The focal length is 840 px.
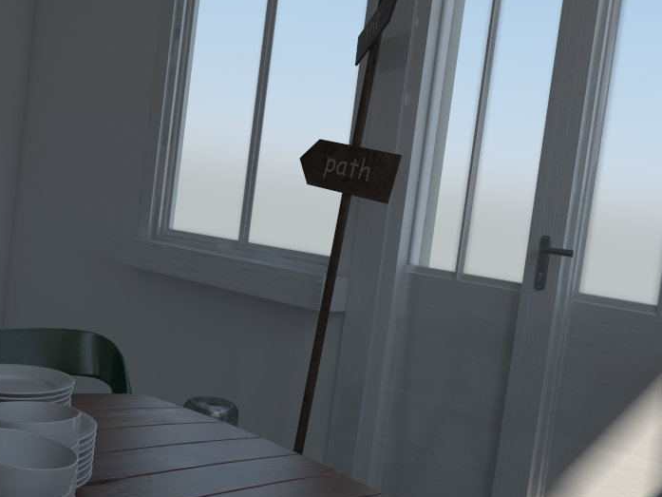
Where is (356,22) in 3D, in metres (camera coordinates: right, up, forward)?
(0.10, 0.92, 3.44)

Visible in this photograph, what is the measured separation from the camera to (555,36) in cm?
283

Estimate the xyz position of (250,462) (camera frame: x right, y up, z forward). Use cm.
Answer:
(-17, -45, 174)

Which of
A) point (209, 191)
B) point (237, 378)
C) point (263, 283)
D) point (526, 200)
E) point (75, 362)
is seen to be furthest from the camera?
point (209, 191)

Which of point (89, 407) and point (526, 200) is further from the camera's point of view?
point (526, 200)

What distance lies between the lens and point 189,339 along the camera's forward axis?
13.0 ft

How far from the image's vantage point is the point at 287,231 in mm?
3640

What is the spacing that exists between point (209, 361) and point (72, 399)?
1.82m

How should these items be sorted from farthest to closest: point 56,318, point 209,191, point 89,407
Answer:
point 56,318
point 209,191
point 89,407

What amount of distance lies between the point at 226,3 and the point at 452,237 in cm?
175

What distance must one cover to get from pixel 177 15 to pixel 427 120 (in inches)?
66.1

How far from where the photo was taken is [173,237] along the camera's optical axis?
13.7 feet

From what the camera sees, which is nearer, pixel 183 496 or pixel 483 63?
pixel 183 496

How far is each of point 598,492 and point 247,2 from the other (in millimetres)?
2592

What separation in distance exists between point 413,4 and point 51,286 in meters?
2.84

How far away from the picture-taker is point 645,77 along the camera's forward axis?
2.62m

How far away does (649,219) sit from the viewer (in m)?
2.58

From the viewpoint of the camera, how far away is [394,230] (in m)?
3.16

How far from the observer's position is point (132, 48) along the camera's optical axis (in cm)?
444

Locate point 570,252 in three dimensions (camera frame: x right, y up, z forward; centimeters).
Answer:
(73, -1, 261)

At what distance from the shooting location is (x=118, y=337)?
437 centimetres

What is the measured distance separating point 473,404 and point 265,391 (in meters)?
1.01

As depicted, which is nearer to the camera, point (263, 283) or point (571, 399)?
point (571, 399)
